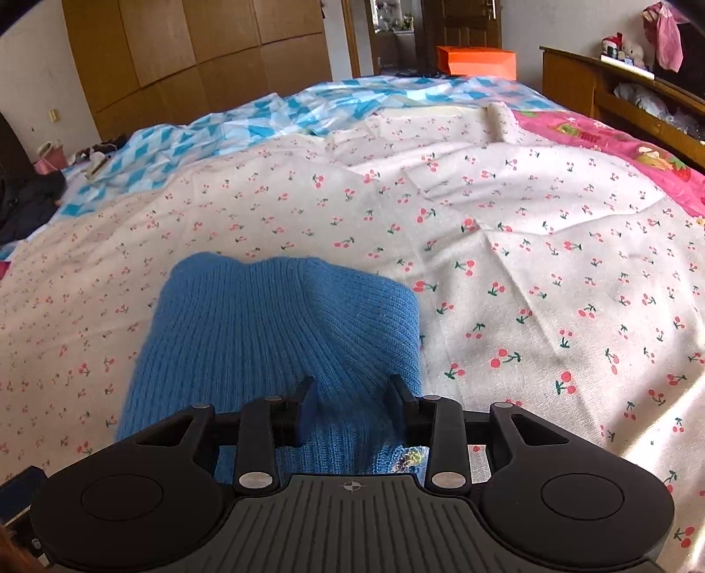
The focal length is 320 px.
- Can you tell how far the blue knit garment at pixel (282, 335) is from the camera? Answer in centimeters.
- About 18.7 cm.
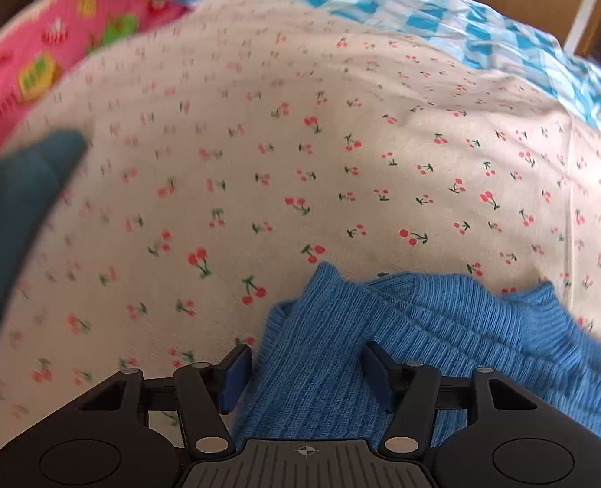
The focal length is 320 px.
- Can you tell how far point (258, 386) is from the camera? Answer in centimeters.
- About 12.1 cm.
